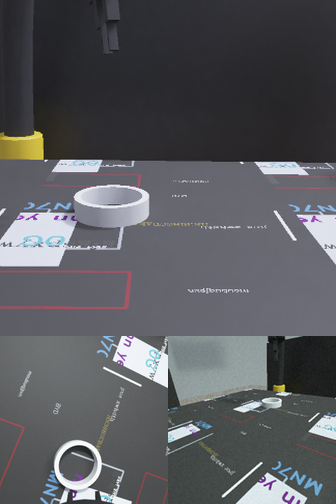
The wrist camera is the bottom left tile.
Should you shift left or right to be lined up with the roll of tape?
right
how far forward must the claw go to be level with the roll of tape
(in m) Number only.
0.188
